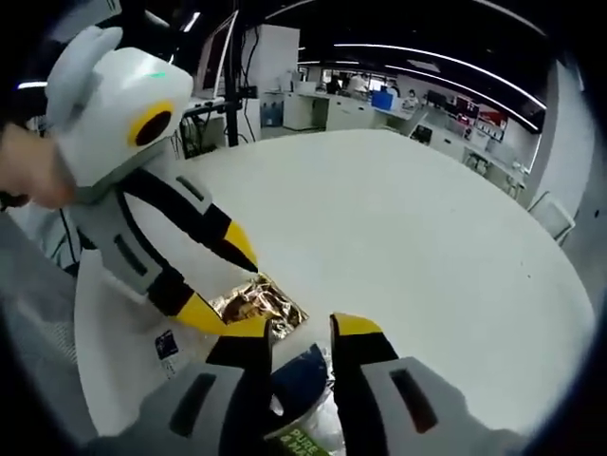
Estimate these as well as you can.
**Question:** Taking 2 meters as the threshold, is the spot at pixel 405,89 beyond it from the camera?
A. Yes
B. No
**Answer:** A

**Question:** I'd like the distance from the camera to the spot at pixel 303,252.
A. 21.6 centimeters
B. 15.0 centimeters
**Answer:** A

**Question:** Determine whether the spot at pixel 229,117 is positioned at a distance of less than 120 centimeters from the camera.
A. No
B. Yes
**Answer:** B

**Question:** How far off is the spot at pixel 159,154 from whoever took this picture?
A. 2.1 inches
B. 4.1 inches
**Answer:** B

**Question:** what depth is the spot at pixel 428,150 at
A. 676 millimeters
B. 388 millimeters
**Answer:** A

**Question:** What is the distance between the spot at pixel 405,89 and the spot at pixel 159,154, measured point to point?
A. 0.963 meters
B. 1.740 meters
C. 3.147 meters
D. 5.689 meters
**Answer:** D

